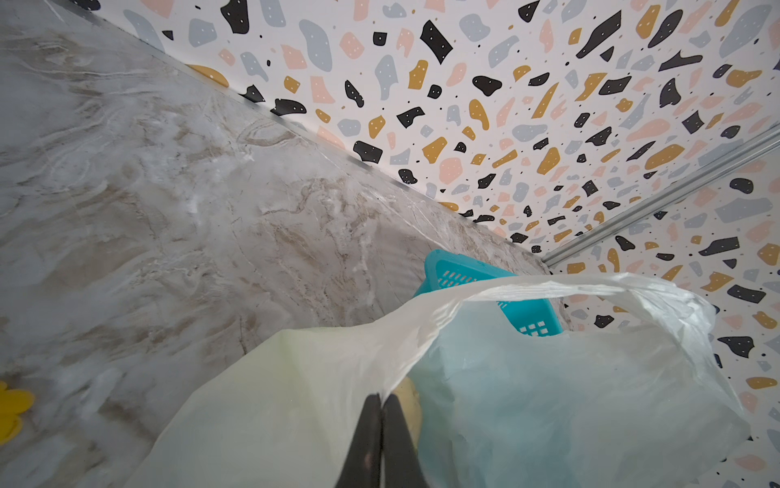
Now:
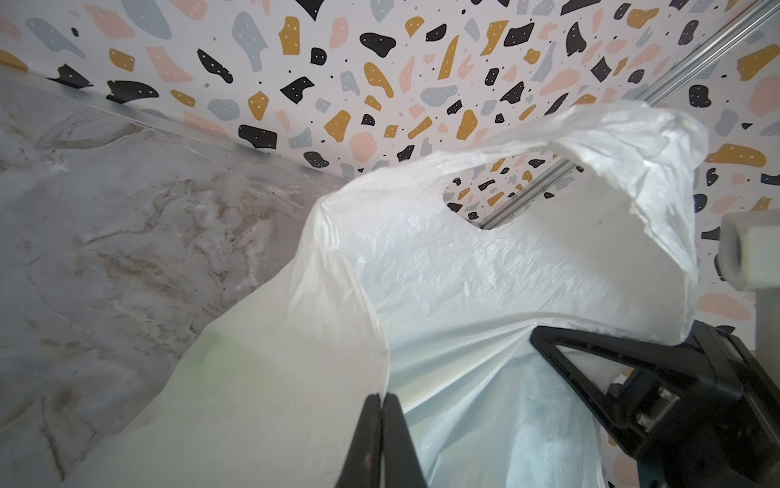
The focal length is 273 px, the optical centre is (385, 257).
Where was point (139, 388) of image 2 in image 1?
[293, 328]
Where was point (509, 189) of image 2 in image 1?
[578, 227]
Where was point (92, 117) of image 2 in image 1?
[266, 124]
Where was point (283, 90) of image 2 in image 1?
[398, 116]
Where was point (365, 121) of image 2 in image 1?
[457, 148]
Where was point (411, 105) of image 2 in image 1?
[502, 138]
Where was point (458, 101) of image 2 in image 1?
[546, 139]
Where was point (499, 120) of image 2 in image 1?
[580, 159]
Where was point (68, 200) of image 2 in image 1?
[254, 180]
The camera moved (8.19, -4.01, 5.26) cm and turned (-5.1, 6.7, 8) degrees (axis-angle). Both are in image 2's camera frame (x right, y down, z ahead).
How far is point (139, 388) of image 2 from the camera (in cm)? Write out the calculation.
Match in image 1: (293, 328)
Lens distortion: small, but non-square pixels can throw off triangulation
Estimated depth ~ 22.2 cm
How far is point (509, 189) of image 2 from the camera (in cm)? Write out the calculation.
Match in image 1: (578, 227)
Lens distortion: small
Corrected for the turn = (578, 227) rotated by (5.1, -6.7, -8) degrees = (529, 182)
Disparity in x = 529 - 509 = 20 px
Pixels from centre = 529 - 385 = 144 px
Depth = (focal length * move right - pixels from centre * move ahead) / disparity = (273 * 8.19 - 144 * 5.26) / 20 = (2235.87 - 757.44) / 20 = 1478.43 / 20 = 73.9 cm
